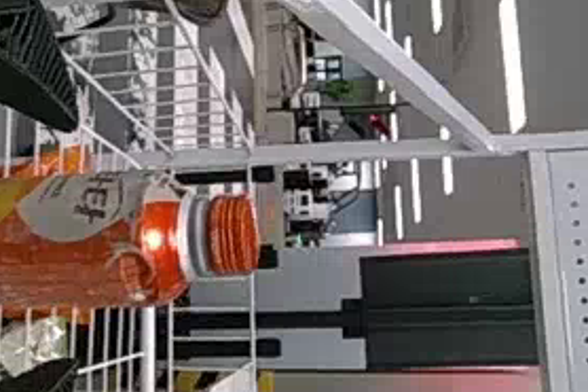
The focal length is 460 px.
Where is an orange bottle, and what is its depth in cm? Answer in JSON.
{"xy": [98, 240], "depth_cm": 19.1}
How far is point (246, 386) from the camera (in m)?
1.420
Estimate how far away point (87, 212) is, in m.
0.194
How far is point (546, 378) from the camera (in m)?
0.371
